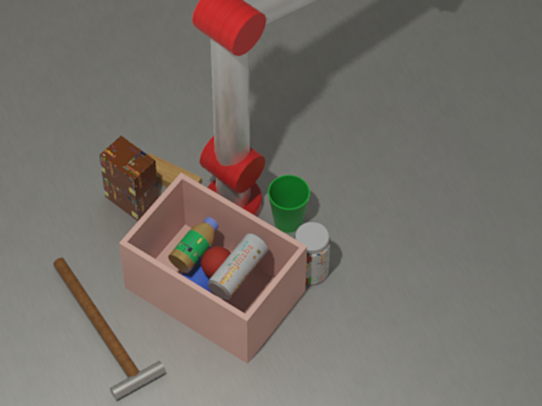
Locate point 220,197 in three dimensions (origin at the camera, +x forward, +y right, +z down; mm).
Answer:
(3316, -98, -11)

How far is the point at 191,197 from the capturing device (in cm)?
337.3

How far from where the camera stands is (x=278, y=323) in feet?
10.983

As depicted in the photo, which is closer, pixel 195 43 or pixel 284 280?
pixel 284 280

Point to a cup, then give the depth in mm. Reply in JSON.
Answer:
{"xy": [288, 201], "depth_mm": 3482}

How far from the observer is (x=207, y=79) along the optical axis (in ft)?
12.099

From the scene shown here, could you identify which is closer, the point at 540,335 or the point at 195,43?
the point at 540,335

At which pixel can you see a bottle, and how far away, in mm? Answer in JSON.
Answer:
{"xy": [193, 245], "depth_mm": 3280}

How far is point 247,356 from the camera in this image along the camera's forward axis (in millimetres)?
3282

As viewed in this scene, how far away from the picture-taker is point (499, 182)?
354.4cm

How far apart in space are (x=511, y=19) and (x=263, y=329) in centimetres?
99.3

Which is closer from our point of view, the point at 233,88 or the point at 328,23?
the point at 233,88

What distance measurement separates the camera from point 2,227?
3476mm

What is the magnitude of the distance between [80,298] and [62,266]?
3.28 inches

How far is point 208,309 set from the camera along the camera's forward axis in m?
3.229

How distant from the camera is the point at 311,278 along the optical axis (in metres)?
3.379

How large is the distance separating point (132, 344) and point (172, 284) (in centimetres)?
16.8

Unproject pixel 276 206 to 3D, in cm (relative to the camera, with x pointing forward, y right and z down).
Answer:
(338.3, 1.1, 0.8)

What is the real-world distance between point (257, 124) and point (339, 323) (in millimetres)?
512
